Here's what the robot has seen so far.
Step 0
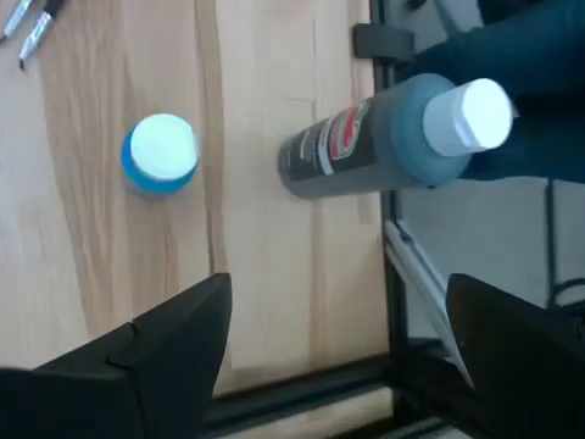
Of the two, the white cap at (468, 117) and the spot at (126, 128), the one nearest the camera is the white cap at (468, 117).
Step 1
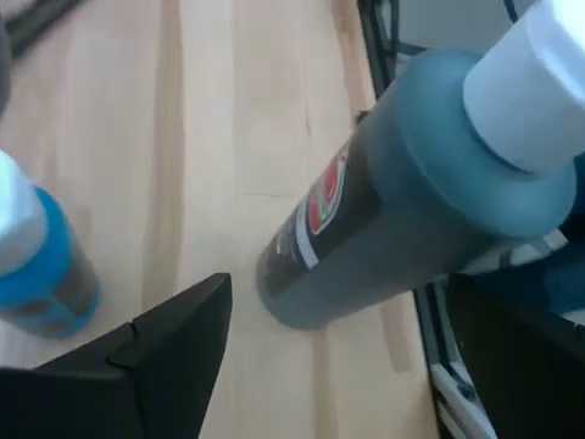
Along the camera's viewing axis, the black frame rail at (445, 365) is 21.0 centimetres out.
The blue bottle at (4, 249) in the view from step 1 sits 8.7 centimetres from the camera.
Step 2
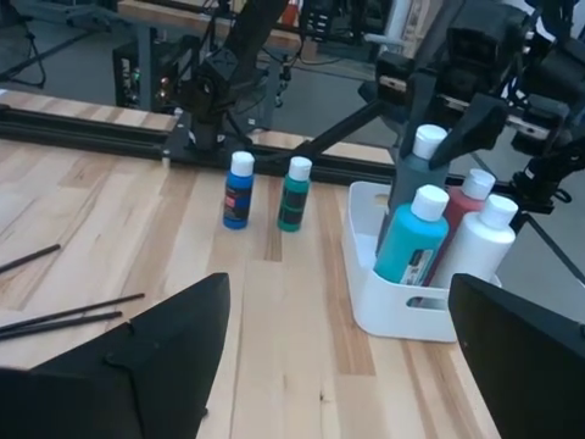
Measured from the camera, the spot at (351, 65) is 406.5 centimetres away.
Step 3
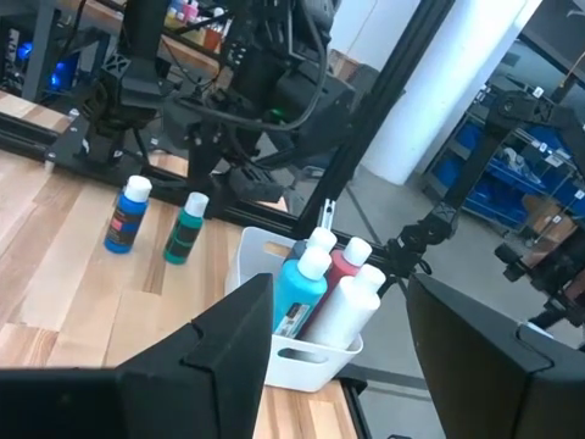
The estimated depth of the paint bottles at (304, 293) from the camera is 37.7 centimetres.
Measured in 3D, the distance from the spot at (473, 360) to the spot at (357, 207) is 339.5 centimetres.
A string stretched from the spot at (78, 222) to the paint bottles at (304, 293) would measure 32.7 centimetres.
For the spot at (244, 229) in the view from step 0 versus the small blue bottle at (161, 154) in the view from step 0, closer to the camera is the small blue bottle at (161, 154) in the view from step 0.
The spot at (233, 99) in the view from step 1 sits 23.6 centimetres from the camera.
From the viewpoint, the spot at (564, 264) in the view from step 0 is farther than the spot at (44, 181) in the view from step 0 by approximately 145.1 centimetres.
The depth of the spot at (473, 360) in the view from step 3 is 7.1 centimetres.
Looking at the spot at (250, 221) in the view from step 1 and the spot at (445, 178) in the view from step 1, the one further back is the spot at (250, 221) in the view from step 1.
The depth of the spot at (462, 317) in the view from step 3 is 7.6 centimetres.
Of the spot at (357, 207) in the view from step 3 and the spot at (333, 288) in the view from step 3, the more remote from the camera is the spot at (357, 207) in the view from step 3.
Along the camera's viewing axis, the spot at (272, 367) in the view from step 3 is 42.0 centimetres out.
